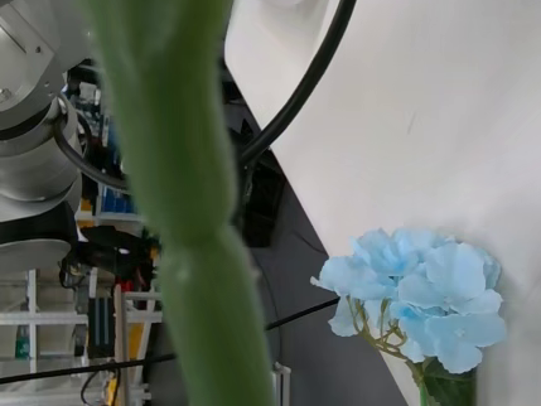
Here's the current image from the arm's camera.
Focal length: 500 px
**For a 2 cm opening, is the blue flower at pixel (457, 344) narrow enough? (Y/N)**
N

